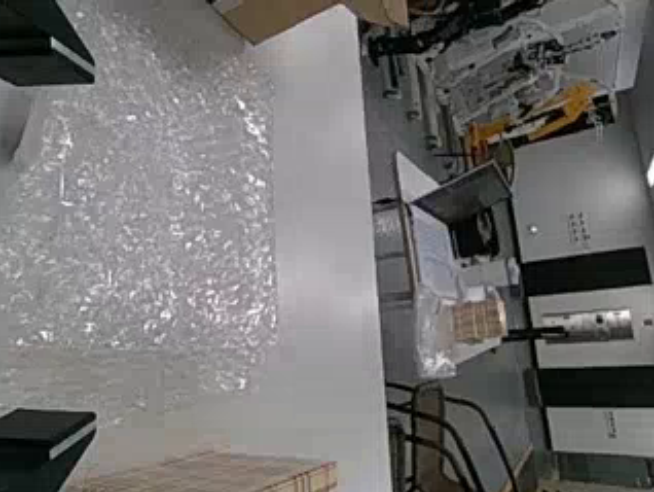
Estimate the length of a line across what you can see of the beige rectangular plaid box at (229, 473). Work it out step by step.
Real size ≈ 12.6 cm
Edge pixels: (112, 473), (336, 473)
Size in the image = 336 − 112 = 224 px
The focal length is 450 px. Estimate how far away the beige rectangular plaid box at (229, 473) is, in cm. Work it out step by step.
Distance from the camera = focal length × real size / size in the image = 450 × 12.6 / 224 = 25.3 cm
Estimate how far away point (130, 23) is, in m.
0.302
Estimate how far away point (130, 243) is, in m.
0.270
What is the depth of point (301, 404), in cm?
42.5
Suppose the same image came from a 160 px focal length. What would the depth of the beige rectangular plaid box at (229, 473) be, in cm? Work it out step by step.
Distance from the camera = focal length × real size / size in the image = 160 × 12.6 / 224 = 9.0 cm
